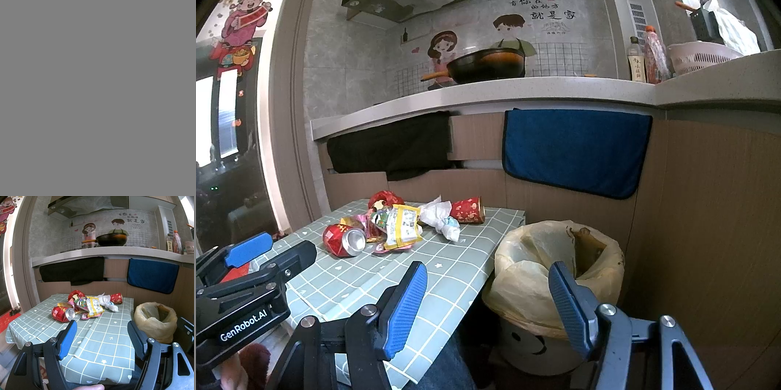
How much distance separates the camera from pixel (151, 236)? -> Roughly 82.9cm.
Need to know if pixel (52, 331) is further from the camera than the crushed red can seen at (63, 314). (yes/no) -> no
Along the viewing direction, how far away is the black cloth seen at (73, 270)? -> 67.0cm, roughly.
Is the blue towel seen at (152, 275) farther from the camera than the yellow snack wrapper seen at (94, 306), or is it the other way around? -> The blue towel, by depth.
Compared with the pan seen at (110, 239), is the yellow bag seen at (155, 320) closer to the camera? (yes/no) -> yes
